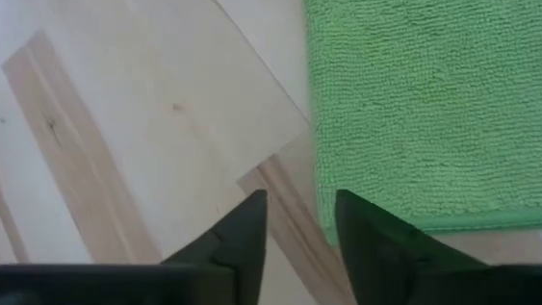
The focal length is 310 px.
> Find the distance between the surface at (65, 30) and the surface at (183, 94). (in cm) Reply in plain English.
The distance is about 9.3 cm.
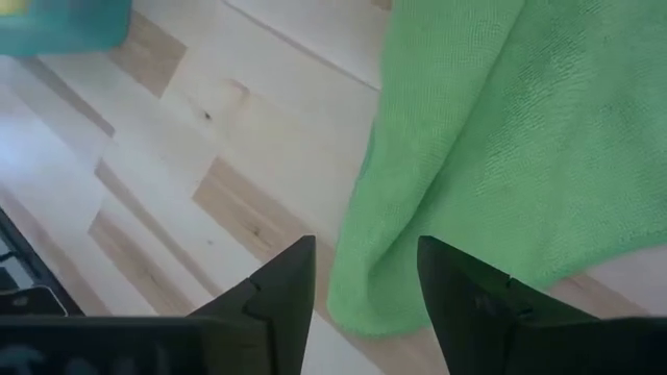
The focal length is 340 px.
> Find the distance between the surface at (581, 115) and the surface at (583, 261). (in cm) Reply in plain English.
The distance is about 7.5 cm.
